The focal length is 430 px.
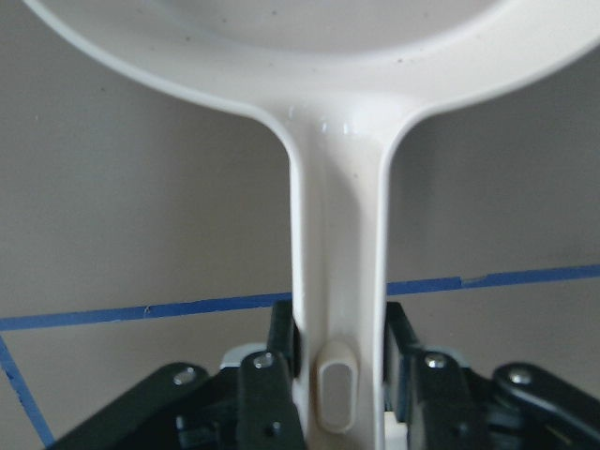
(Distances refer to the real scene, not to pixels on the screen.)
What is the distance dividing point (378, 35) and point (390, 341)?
119 millimetres

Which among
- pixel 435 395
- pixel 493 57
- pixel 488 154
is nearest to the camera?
pixel 435 395

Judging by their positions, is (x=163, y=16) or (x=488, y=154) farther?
(x=488, y=154)

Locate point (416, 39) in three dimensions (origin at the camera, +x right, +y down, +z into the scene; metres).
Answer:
(0.045, -0.074, 0.175)

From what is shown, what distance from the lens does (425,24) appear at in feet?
0.568

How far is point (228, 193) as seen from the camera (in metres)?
0.228

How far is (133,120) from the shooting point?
0.207 metres

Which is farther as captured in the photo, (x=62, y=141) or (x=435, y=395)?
(x=62, y=141)

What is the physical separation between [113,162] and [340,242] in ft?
0.429

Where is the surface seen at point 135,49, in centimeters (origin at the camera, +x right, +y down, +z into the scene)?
(-5.7, -5.9, 14.6)

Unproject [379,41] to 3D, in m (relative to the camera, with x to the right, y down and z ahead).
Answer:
(0.030, -0.073, 0.175)

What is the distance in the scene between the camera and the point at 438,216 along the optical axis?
0.243 metres

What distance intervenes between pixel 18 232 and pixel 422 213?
0.216 metres

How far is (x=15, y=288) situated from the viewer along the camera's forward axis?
24.2 cm

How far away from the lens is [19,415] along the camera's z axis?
0.284 m

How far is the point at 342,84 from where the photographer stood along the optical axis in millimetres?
160

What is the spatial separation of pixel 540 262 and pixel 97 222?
0.253 m

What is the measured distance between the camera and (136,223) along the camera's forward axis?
9.10 inches

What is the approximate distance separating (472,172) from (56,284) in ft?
0.780

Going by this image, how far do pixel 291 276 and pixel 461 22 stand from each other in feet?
0.500

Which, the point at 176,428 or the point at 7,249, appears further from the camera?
the point at 7,249

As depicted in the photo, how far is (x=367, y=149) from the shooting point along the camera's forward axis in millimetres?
149

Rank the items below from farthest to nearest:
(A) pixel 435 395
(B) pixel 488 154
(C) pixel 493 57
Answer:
(B) pixel 488 154
(C) pixel 493 57
(A) pixel 435 395
